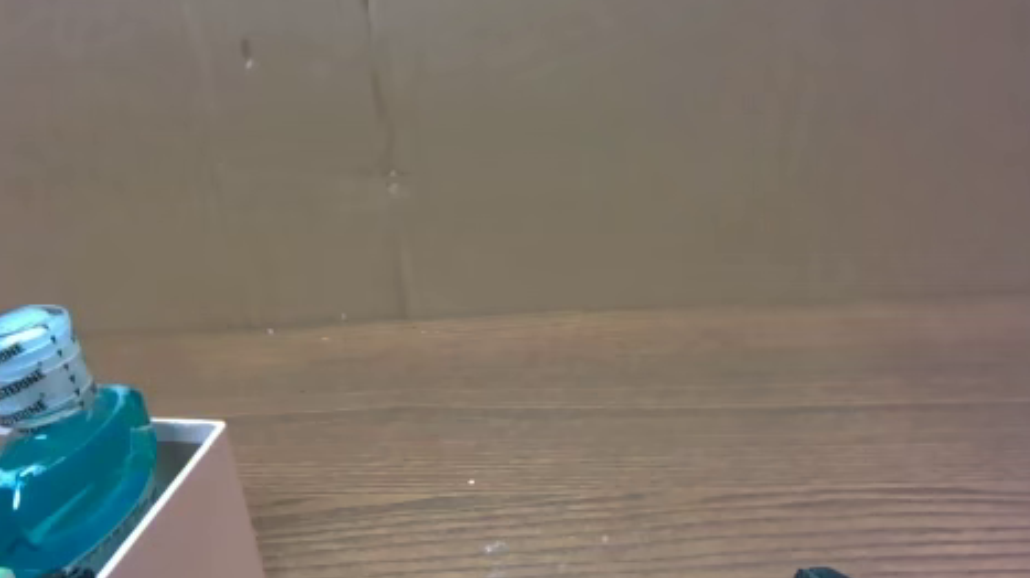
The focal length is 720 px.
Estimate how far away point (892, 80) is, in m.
0.519
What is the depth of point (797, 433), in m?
0.434
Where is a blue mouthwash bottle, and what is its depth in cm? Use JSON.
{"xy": [65, 490], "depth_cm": 23.9}
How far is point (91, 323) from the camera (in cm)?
67.9
